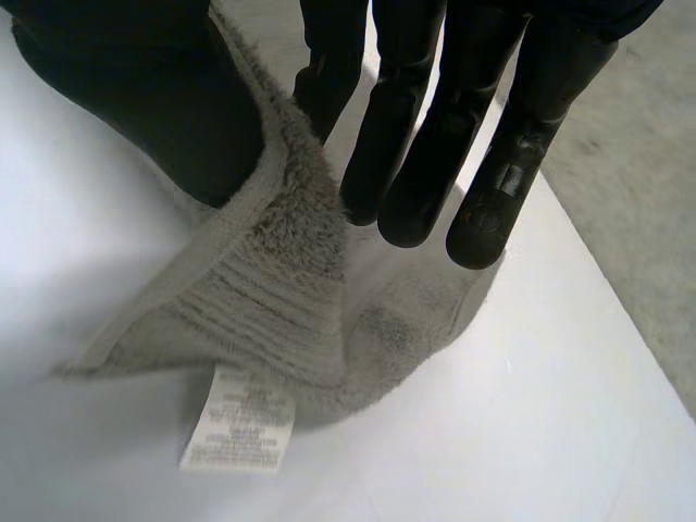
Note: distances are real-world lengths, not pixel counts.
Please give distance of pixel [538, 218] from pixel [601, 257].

Around 14.0 centimetres, point to point.

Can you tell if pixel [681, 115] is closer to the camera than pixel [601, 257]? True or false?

True.

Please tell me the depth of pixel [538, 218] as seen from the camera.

Maybe 55.8 centimetres.

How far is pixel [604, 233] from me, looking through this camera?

Looks like 60.6 centimetres.

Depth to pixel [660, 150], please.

Somewhere near 54.3 centimetres.

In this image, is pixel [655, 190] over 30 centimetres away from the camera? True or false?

True.

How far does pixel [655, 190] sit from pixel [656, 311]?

16.5 centimetres

